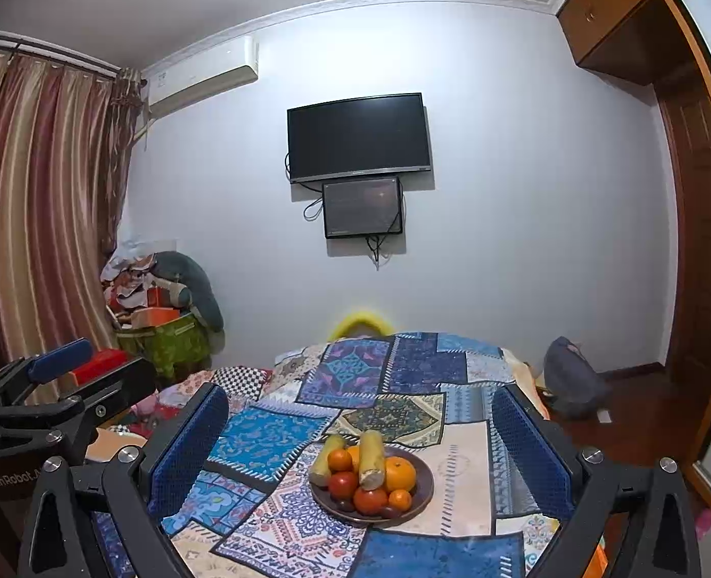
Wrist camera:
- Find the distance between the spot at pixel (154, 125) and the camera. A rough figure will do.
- Maybe 1.7 metres.
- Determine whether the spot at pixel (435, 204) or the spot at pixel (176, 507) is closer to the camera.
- The spot at pixel (176, 507).
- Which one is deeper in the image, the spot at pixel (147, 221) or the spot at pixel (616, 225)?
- The spot at pixel (147, 221) is more distant.
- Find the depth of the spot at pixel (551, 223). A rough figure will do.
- The camera is 1.5 metres from the spot at pixel (551, 223).
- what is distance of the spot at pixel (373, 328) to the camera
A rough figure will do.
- Somewhere near 1.7 metres.
